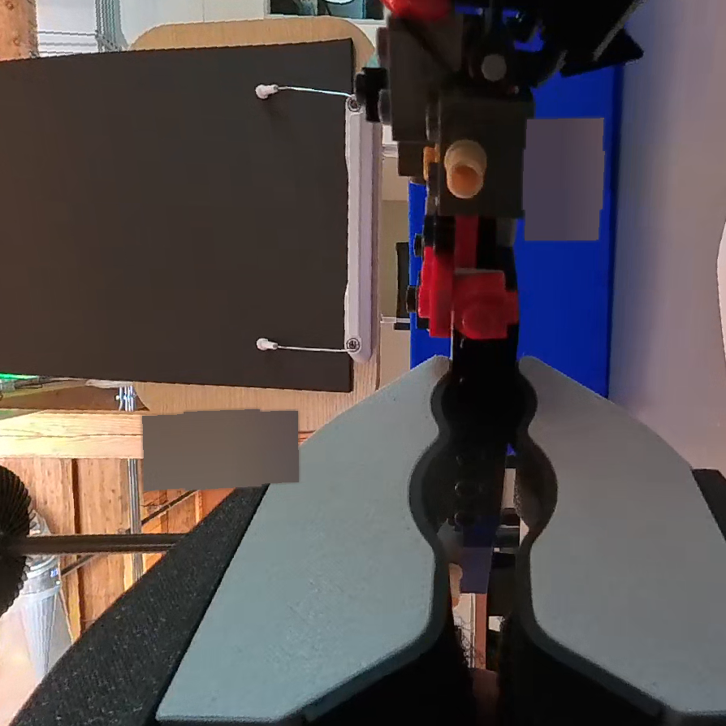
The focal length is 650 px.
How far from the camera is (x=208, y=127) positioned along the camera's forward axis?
2.001 ft

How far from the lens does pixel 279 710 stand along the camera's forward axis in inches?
2.55

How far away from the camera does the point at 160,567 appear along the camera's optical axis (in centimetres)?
8.5

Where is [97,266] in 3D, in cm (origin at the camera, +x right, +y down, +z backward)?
(-23.1, -8.2, -66.1)

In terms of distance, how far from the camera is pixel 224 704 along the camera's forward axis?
0.066 metres

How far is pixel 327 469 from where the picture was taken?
98 millimetres

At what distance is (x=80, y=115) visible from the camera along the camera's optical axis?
658 mm

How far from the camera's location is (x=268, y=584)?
0.261ft

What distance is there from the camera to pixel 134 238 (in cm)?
64.4

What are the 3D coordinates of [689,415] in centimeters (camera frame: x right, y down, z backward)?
(11.6, 1.9, -21.4)

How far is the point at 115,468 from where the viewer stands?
16.415ft
